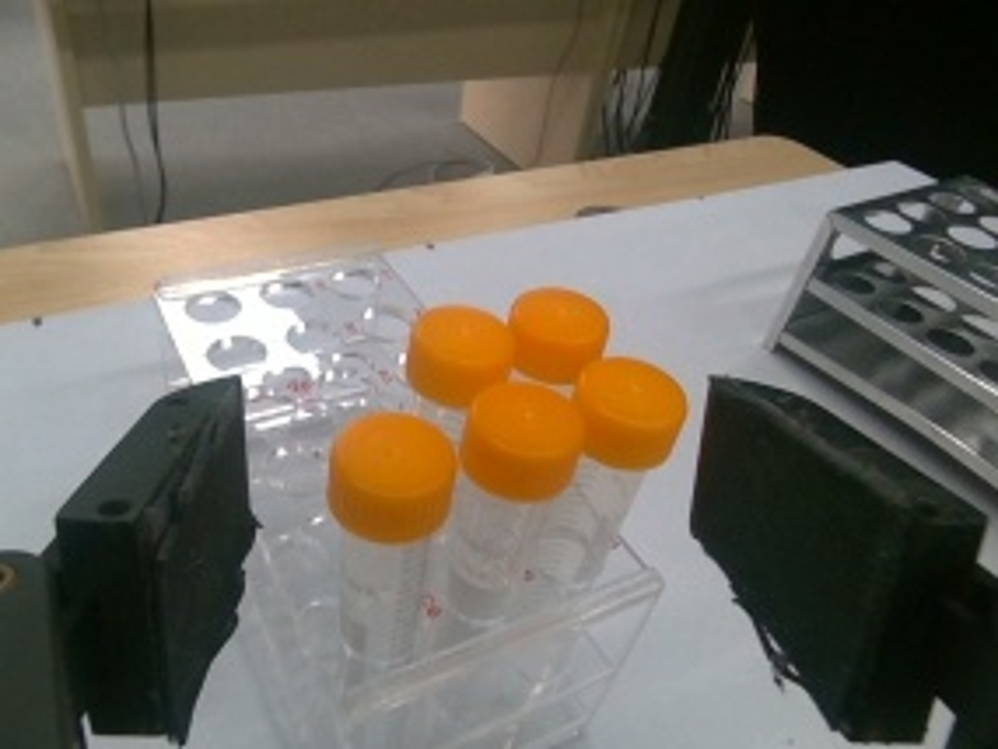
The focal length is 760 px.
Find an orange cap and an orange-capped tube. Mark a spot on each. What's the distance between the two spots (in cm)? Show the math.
Orange cap: pixel (393, 463), depth ≈ 12.3 cm
Orange-capped tube: pixel (558, 320), depth ≈ 15.5 cm
Gap across the image ≈ 4.3 cm
Depth gap = 15.5 − 12.3 = 3.2 cm
Total distance = √(gap across the image² + depth gap²) = √(4.3² + 3.2²) = 5.4 cm
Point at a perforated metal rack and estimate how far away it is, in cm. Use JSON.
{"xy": [950, 341], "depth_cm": 31.0}
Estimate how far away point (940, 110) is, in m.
1.08
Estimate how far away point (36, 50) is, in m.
2.53
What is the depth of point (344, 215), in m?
0.47
